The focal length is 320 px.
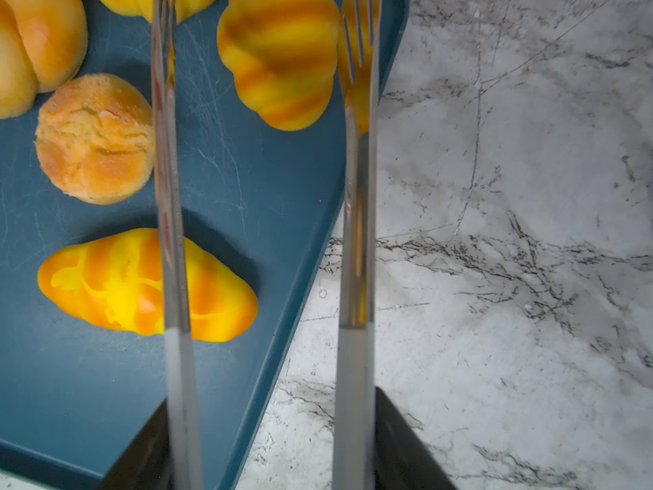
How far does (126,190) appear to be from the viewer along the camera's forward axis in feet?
0.542

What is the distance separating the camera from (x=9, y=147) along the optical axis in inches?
6.79

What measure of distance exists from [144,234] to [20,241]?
0.094 m

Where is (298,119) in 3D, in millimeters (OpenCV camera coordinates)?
(-17, -64, 174)

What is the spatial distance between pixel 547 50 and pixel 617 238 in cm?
13.1

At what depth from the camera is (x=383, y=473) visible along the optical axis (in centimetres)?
8.2

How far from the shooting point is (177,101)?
0.188 m

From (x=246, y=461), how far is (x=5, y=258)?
0.212m

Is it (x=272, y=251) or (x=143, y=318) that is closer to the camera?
(x=143, y=318)

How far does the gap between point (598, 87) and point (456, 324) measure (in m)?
0.177

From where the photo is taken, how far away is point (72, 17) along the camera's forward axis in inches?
6.00

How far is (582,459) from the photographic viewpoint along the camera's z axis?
285mm

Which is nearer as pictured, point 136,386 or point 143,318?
point 143,318

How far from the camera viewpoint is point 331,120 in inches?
8.28

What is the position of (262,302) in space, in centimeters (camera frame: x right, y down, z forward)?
(-4.5, 3.6, 21.8)

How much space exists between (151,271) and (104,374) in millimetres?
97

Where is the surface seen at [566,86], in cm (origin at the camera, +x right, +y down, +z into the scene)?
(15.8, -10.1, 24.4)

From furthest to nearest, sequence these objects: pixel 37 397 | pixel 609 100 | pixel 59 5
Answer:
1. pixel 609 100
2. pixel 37 397
3. pixel 59 5

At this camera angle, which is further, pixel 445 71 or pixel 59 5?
pixel 445 71

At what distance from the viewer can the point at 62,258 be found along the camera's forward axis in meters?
0.162

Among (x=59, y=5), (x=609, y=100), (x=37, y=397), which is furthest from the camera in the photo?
(x=609, y=100)

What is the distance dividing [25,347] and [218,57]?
0.221 meters

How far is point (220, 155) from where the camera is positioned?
19.8 centimetres
